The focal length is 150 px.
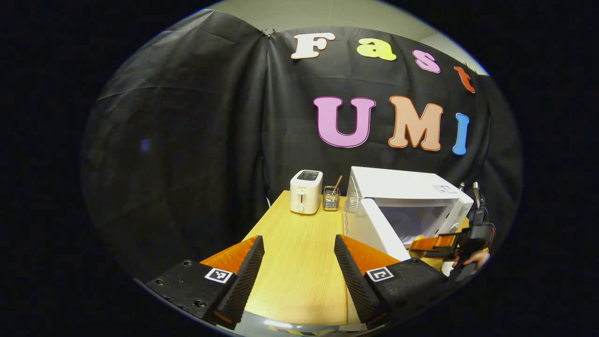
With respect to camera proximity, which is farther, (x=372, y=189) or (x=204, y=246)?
(x=204, y=246)

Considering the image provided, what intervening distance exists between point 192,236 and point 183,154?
34.8 centimetres

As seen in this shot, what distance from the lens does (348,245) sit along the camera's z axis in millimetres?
116

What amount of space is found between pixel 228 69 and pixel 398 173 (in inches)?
34.86

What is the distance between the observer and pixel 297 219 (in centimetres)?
57.6

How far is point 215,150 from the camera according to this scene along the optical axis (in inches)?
20.88

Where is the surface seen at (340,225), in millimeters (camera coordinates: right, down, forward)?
(163, 238, 535)

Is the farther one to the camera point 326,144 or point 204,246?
point 326,144

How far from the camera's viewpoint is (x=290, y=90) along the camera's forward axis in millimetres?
722

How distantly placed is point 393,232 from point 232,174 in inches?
26.72

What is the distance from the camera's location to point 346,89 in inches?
25.03

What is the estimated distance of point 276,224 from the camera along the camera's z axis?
533 millimetres

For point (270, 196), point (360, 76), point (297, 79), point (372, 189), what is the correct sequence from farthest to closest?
point (270, 196) > point (297, 79) > point (360, 76) > point (372, 189)

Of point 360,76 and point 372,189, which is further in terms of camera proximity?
point 360,76

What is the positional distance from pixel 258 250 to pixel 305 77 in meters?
0.884

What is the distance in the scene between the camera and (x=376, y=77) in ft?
1.818

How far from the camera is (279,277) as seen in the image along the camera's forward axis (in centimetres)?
29.6

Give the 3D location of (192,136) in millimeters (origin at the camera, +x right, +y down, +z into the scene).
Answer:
(-384, -145, 424)

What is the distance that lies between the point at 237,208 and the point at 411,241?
79.5 cm

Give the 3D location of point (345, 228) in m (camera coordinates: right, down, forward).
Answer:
(0.155, 0.215, 0.454)

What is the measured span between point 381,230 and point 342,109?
678mm

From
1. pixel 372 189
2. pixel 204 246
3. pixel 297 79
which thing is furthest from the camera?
pixel 297 79

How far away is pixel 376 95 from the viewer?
592 mm
